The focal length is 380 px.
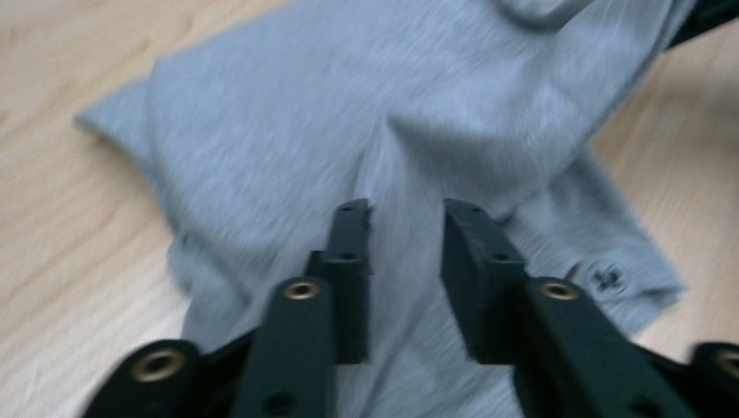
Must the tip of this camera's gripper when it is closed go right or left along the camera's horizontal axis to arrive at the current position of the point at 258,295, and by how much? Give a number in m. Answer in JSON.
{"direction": "left", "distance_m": 0.050}

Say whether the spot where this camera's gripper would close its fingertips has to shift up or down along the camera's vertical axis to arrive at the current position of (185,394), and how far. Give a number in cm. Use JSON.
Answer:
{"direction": "down", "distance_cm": 1.9}

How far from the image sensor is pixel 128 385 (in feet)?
0.17

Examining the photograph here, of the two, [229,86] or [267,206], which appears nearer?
[267,206]

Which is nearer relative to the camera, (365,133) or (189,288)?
(189,288)

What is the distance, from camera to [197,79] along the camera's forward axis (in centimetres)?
19.5

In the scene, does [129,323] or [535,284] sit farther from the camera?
[129,323]

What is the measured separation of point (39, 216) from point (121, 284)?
0.06 m

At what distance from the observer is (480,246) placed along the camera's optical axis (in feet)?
0.26

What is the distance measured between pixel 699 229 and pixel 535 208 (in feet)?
0.30

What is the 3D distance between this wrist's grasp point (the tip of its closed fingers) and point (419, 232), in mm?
56

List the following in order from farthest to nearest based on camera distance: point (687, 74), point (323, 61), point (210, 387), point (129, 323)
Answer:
point (687, 74)
point (323, 61)
point (129, 323)
point (210, 387)

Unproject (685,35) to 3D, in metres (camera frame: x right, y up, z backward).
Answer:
(0.126, 0.069, -0.150)

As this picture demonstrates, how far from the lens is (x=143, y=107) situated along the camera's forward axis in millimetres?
184

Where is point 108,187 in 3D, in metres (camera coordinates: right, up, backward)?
(-0.125, 0.011, -0.180)

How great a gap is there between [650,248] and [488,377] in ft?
0.38

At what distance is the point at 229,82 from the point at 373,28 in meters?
0.09

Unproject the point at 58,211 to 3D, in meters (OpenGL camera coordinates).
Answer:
(-0.143, -0.001, -0.172)

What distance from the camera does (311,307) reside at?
65 mm

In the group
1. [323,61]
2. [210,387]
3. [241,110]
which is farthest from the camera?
[323,61]

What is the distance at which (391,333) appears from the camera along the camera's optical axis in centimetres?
13.8

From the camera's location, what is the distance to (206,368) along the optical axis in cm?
6.1

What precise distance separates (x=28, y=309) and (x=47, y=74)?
145 millimetres

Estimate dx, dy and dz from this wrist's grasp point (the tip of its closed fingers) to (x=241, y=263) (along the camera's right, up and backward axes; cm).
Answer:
(-5.9, -1.4, -3.3)

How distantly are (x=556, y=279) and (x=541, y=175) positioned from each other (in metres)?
0.10

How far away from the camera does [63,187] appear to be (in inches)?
7.04

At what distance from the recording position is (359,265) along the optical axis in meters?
0.08
